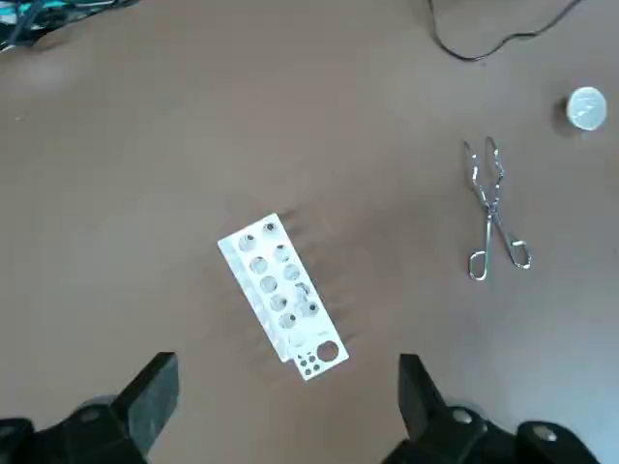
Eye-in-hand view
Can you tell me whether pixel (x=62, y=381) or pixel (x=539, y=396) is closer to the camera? I'd say pixel (x=62, y=381).
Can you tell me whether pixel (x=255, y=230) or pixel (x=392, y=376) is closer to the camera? I'd say pixel (x=255, y=230).
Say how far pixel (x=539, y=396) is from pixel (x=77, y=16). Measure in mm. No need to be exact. roughly 953 mm
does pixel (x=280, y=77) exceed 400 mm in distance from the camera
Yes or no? yes
